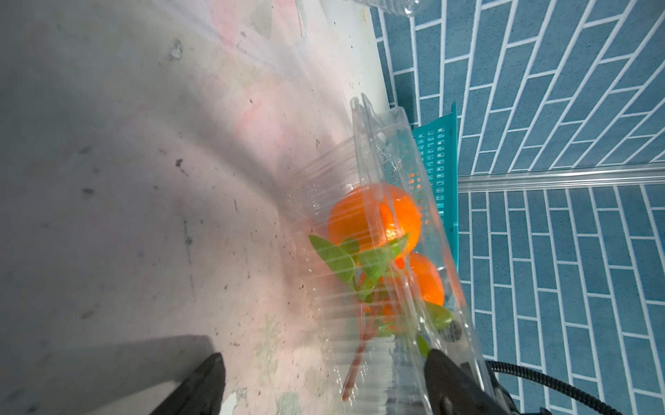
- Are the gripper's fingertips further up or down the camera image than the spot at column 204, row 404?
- The gripper's fingertips are further up in the camera image.
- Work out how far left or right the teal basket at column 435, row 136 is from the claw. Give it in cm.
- Estimate: 16.2 cm to the right.
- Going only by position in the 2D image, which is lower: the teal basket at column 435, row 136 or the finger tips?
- The finger tips are lower in the 2D image.
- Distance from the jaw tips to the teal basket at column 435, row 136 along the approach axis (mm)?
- Close to 297 mm.
